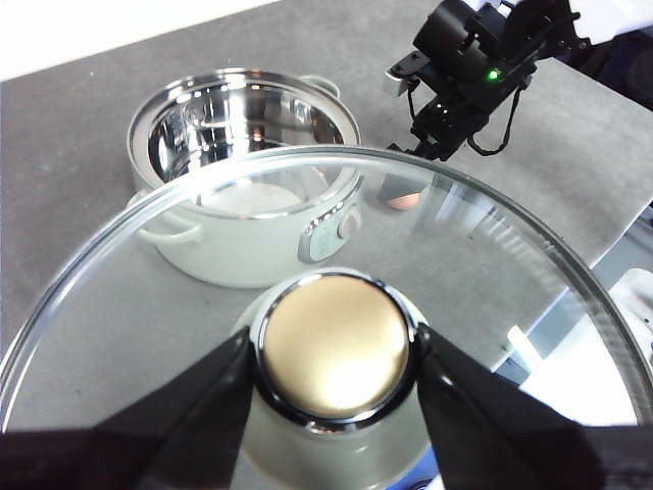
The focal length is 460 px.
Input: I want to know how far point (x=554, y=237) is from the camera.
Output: Approximately 7.2 inches.
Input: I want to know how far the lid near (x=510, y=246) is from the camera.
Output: Approximately 8.0 inches.
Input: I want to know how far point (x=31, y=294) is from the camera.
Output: Approximately 19.3 inches.
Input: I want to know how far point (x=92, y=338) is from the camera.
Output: Approximately 18.4 inches.
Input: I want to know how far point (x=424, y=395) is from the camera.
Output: Approximately 4.5 inches.
